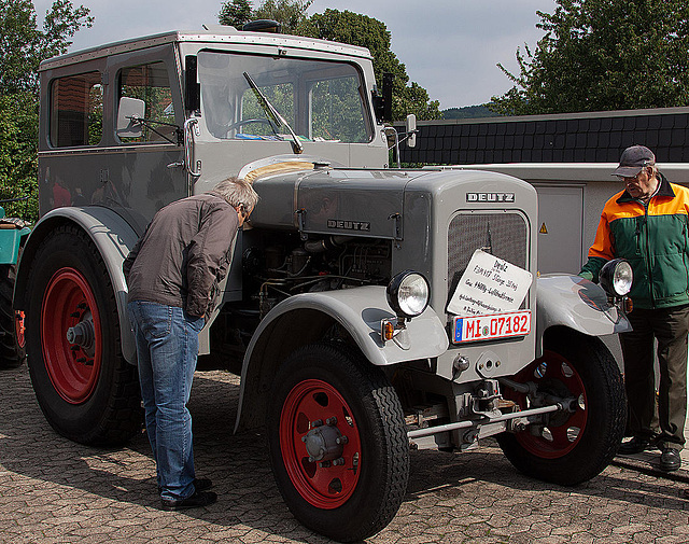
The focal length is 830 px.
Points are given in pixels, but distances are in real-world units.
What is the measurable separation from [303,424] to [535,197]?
1723 mm

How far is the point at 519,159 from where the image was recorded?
12047 millimetres

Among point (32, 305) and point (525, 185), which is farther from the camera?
point (32, 305)

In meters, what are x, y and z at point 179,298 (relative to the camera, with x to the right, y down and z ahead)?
(-0.85, 0.14, 4.27)

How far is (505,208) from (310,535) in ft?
6.29

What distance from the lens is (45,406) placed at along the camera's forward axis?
566 centimetres

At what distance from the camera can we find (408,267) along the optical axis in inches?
162

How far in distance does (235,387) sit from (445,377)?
3.36 m

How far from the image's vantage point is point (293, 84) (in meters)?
5.52

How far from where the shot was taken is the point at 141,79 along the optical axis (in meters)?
5.36

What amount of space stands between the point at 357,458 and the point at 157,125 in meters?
2.54

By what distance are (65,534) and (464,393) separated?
2058 mm

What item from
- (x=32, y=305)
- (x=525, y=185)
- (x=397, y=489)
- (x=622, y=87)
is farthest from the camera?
(x=622, y=87)

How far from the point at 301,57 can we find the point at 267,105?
0.46 metres

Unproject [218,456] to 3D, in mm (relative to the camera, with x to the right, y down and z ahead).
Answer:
(-799, 1163, 5254)

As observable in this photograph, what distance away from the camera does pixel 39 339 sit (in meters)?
5.83

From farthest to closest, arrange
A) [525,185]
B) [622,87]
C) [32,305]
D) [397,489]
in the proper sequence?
[622,87]
[32,305]
[525,185]
[397,489]

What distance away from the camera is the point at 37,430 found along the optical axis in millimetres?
5730

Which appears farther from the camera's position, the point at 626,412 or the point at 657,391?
the point at 657,391

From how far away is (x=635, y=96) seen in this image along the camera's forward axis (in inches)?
973

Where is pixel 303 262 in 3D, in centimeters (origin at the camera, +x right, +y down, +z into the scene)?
(-24, -6, 481)

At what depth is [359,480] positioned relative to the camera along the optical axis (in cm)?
380

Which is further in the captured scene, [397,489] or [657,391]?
[657,391]
